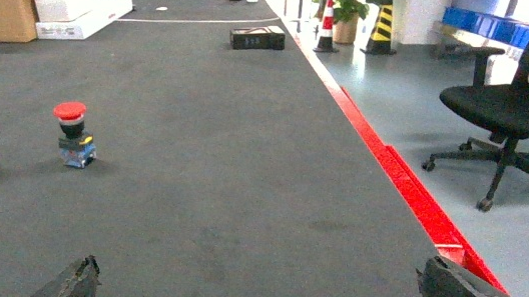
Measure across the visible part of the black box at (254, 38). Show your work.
Actual size ≈ 14.2 cm
Opposite edges: (230, 38), (284, 38)
Size in the image = 284 − 230 = 54 px
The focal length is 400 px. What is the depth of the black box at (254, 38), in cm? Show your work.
Depth = focal length × actual size ÷ size in the image = 400 × 14.2 ÷ 54 = 105.2 cm
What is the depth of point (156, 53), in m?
1.053
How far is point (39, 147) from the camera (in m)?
0.580
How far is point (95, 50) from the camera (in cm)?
107.5
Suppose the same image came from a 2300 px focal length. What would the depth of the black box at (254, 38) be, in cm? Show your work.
Depth = focal length × actual size ÷ size in the image = 2300 × 14.2 ÷ 54 = 604.8 cm
